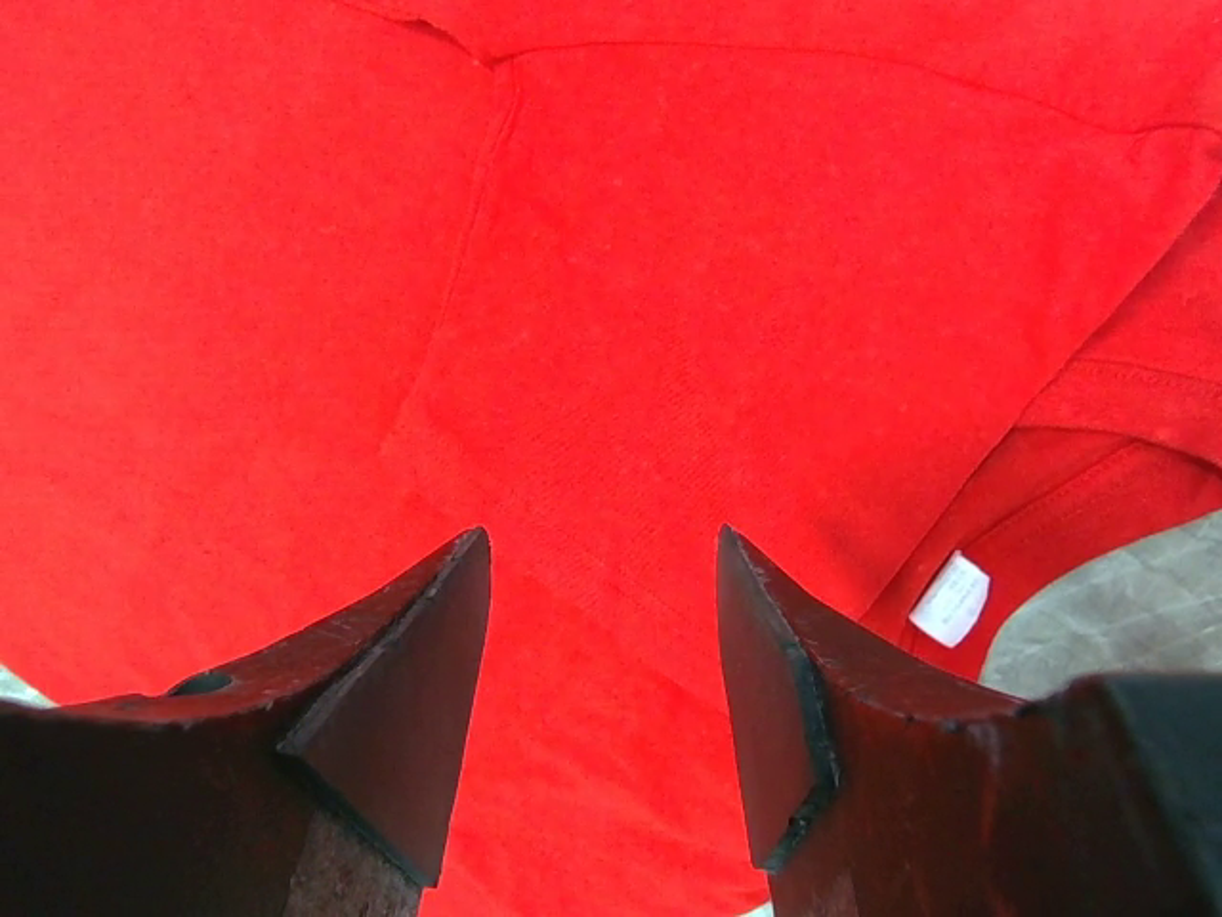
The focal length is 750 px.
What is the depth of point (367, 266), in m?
0.251
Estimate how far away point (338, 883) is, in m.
0.076
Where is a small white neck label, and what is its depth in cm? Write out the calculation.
Position in the image: (948, 610)
Edges: (930, 634), (979, 568)
Size in the image = √((979 − 930)² + (634 − 568)²) = 82 px
Real size ≈ 2.5 cm
Distance = focal length × real size / size in the image = 750 × 2.5 / 82 = 22.9 cm
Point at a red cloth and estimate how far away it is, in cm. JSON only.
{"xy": [634, 281], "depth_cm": 23.7}
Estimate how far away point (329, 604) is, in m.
0.288
